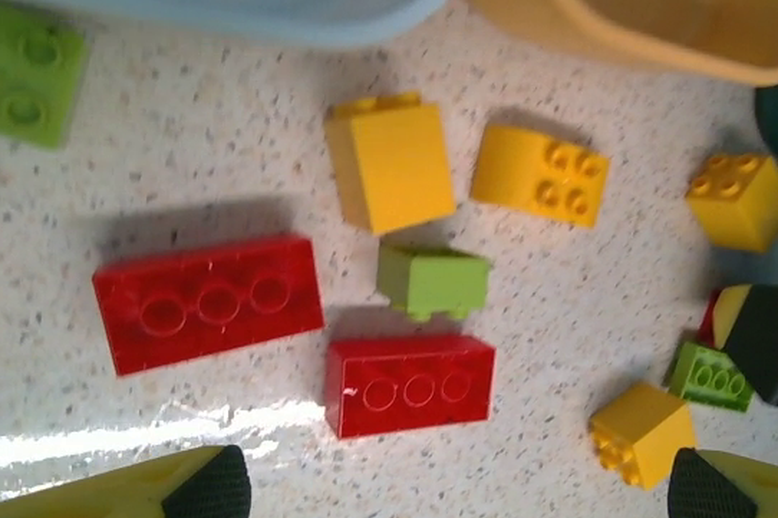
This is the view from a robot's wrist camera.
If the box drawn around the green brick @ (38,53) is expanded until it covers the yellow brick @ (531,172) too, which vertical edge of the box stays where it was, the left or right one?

left

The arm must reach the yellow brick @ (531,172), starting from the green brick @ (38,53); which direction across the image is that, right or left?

right

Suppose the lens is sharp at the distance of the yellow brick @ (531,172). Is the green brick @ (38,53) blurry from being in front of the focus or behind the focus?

in front of the focus

